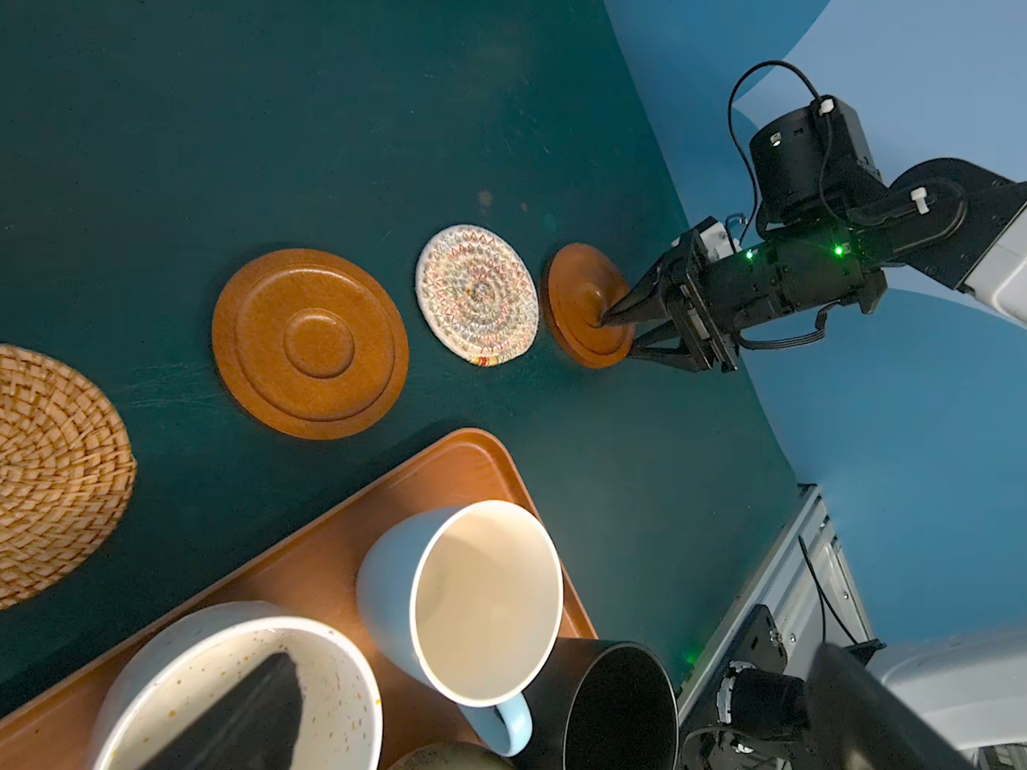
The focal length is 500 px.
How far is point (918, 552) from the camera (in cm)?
61.6
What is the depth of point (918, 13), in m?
0.451
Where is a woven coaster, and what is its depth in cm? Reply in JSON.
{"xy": [475, 283], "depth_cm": 38.2}
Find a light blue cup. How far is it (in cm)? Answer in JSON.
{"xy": [460, 578], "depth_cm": 29.6}
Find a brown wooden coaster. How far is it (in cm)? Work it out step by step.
Location: (309, 339)
Edge pixels: (245, 408), (374, 280)
Apparent size = √((374 - 245)² + (408 - 280)²) = 182 px
Actual size ≈ 10.3 cm
Depth = focal length · actual size / apparent size = 500 · 10.3 / 182 = 28.3 cm
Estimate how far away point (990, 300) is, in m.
0.287
